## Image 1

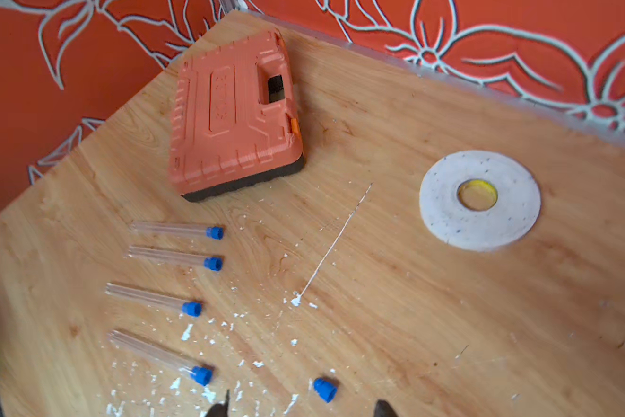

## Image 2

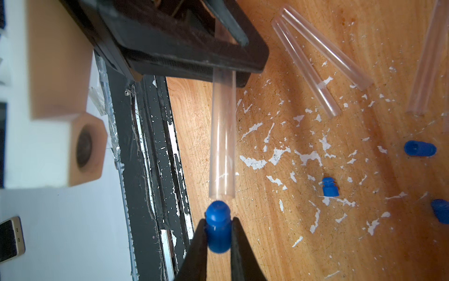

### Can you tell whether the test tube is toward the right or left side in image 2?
right

